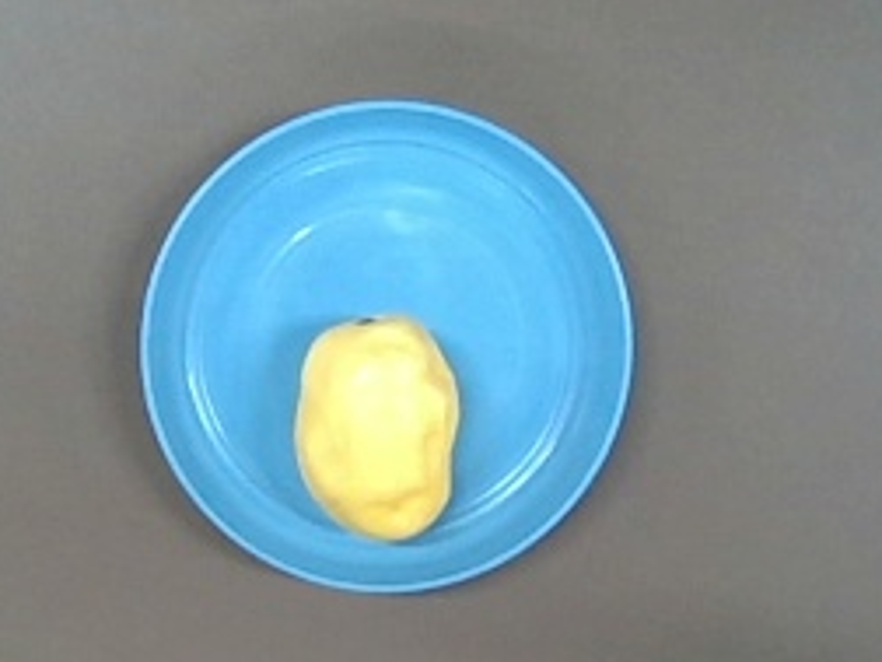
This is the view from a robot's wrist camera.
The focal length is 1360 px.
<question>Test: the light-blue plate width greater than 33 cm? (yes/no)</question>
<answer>No</answer>
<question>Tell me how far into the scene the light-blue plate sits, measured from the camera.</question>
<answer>55.8 cm</answer>
